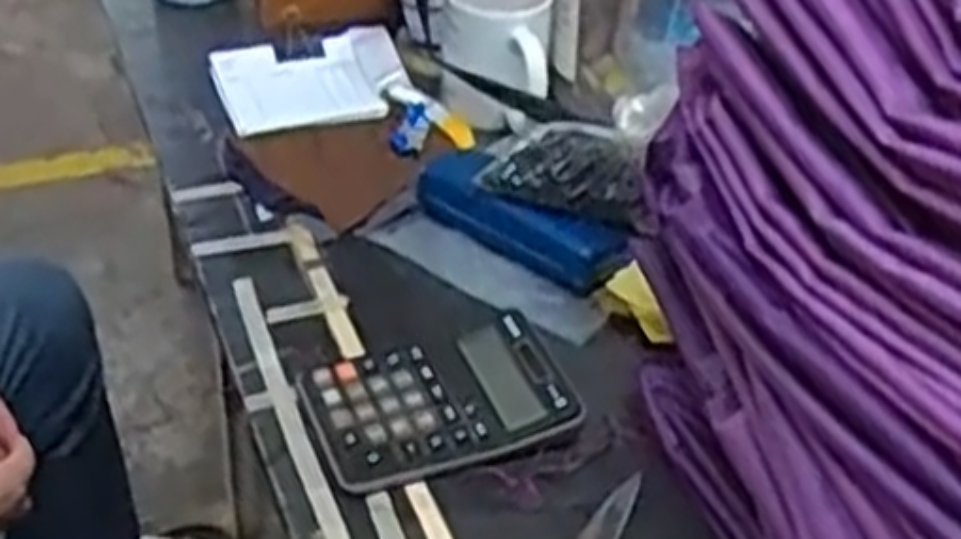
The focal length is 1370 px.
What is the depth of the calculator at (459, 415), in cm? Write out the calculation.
Edge pixels: (315, 440), (560, 370)
True size ≈ 14.6 cm
Apparent size = sqrt((560 - 315)^2 + (440 - 370)^2) = 255 px
Depth = focal length * true size / apparent size = 1370 * 14.6 / 255 = 78.4 cm
